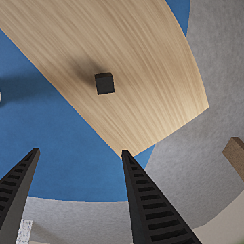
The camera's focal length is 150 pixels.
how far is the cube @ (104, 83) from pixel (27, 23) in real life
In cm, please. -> about 20.9 cm
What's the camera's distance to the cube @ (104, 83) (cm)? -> about 29.4 cm
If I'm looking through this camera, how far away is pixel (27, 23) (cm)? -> about 22.1 cm
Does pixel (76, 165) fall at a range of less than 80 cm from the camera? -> yes
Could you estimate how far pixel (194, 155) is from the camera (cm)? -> about 160.3 cm
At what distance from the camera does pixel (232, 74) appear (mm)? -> about 1154 mm
